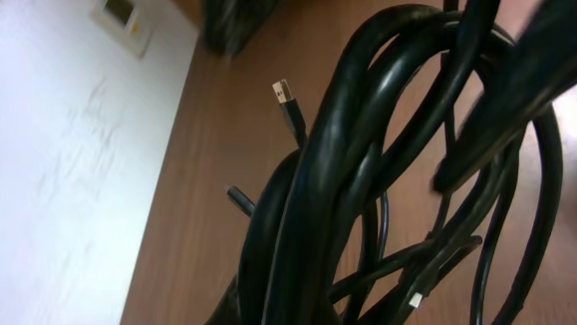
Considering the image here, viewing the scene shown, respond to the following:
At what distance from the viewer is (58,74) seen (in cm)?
54.3

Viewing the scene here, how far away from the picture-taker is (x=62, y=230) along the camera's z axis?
50.1cm

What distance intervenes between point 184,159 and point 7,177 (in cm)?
29.6

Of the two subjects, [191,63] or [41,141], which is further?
[191,63]

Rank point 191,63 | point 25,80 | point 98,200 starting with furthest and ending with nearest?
point 191,63 > point 98,200 > point 25,80

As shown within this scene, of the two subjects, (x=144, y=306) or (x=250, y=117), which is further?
(x=250, y=117)

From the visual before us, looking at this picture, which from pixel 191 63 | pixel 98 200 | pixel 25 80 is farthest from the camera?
pixel 191 63

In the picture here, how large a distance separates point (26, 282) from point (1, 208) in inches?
4.31

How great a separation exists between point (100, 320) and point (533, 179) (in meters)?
0.66

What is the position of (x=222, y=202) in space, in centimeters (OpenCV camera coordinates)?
(-11.7, 7.2, 57.2)

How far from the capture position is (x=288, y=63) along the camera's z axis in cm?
67.0

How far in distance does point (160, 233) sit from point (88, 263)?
0.415 ft

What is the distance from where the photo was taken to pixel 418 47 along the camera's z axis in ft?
0.23

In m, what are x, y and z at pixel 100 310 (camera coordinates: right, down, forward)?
(-0.314, 0.247, 0.529)

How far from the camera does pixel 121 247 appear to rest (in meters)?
0.58

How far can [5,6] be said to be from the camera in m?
0.49

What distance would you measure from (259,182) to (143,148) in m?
0.29

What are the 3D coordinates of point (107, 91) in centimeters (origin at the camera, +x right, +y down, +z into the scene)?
(-35.5, -13.9, 62.3)

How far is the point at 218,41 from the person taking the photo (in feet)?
0.38

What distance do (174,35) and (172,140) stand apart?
0.29 metres

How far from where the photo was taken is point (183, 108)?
0.78m

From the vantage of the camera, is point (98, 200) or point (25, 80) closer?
point (25, 80)

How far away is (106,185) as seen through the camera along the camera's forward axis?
0.58 metres
